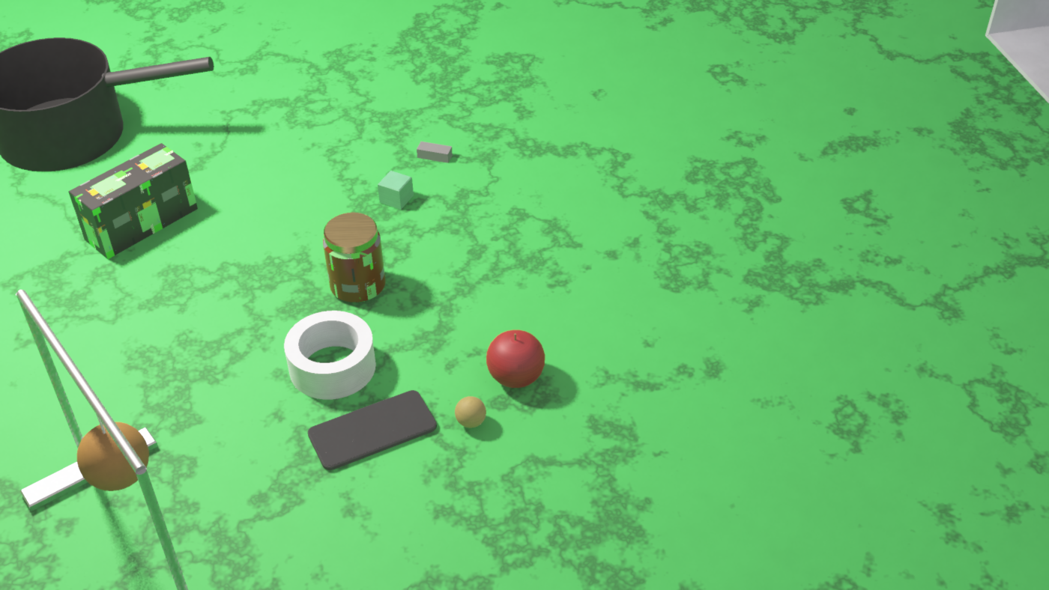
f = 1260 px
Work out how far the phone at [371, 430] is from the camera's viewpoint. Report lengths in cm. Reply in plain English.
The image puts the phone at [371, 430] at a depth of 154cm.
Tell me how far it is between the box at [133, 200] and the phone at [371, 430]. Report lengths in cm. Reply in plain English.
The vector from the box at [133, 200] to the phone at [371, 430] has a length of 52cm.
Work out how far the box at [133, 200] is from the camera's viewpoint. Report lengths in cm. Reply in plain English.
The depth of the box at [133, 200] is 176cm.
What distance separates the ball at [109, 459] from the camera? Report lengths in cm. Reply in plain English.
The depth of the ball at [109, 459] is 123cm.
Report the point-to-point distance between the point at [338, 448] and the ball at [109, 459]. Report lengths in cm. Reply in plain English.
The direct distance between the point at [338, 448] and the ball at [109, 459] works out to 34cm.
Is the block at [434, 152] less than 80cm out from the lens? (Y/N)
N
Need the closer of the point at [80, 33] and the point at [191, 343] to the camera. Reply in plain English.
Of the point at [80, 33] and the point at [191, 343], the one in front from the camera's view is the point at [191, 343].
